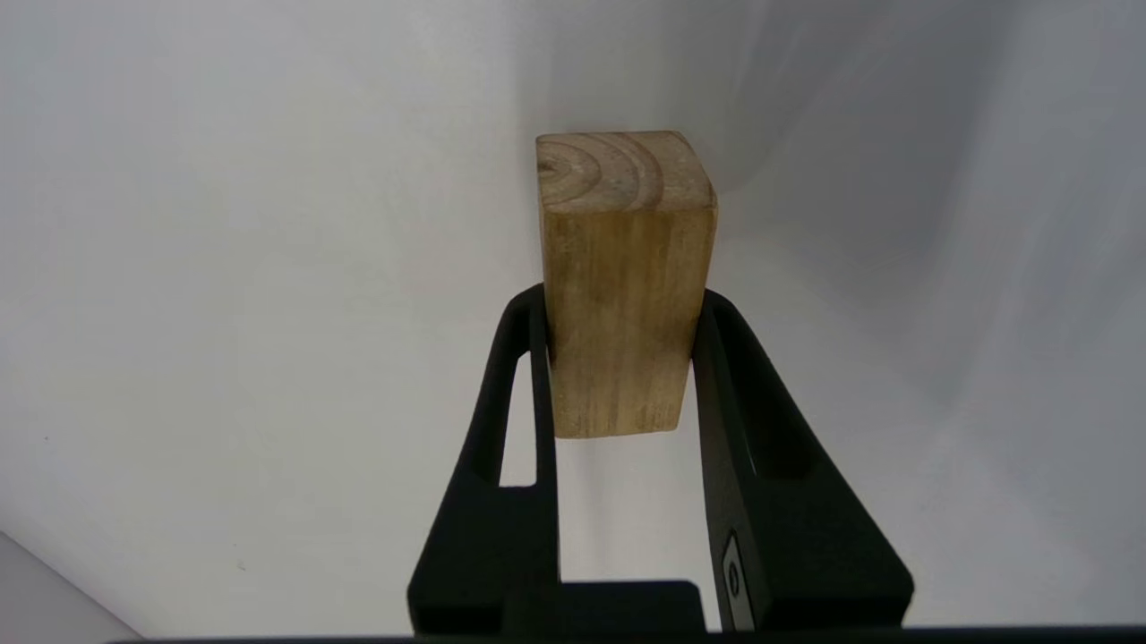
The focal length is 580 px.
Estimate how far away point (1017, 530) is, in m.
0.19
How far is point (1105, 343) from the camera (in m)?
0.14
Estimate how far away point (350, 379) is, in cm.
19.3
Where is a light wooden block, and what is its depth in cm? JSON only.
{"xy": [623, 269], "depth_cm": 10.0}
